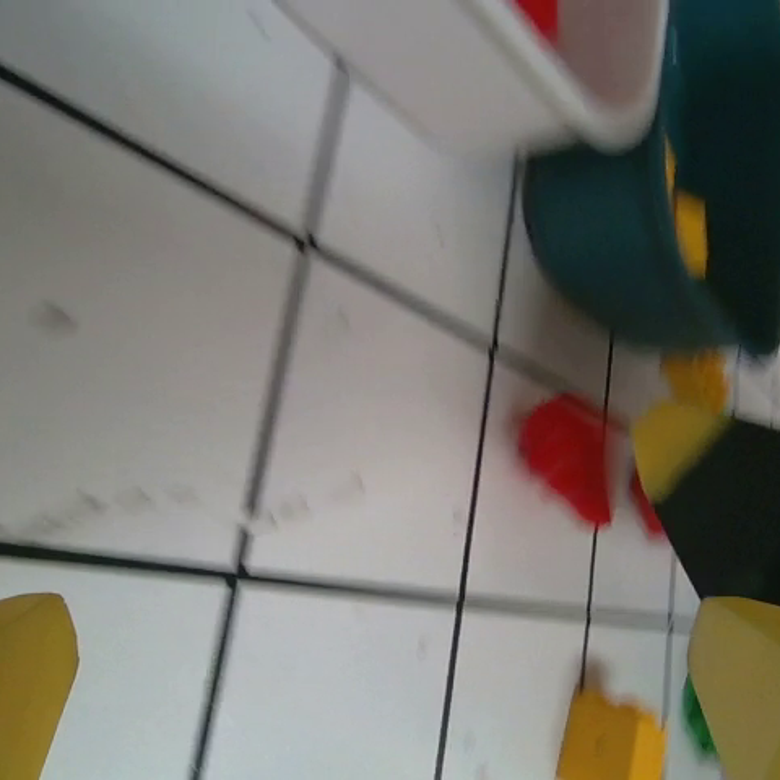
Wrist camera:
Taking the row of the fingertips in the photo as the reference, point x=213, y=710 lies below it.
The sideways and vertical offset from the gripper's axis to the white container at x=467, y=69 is 2.6 centimetres right and 7.4 centimetres up.
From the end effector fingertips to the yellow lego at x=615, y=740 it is 23.4 centimetres.
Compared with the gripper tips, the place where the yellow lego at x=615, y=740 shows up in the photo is lower.
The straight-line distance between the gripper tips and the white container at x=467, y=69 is 16.4 centimetres.
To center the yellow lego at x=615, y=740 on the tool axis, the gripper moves 10.1 centimetres right and 18.0 centimetres down.
